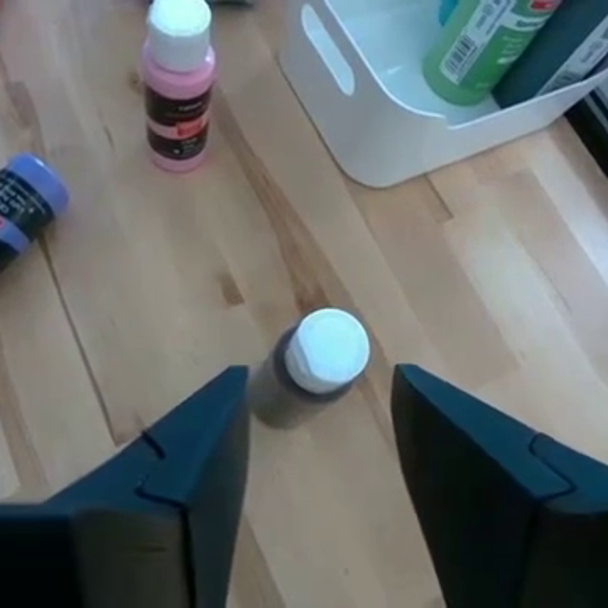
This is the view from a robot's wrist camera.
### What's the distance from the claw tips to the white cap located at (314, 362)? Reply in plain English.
The white cap located at (314, 362) sits 80mm from the gripper's fingertips.

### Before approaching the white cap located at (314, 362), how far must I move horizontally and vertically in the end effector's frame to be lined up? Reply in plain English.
The sideways and vertical offset from the gripper's axis to the white cap located at (314, 362) is 1mm right and 31mm down.

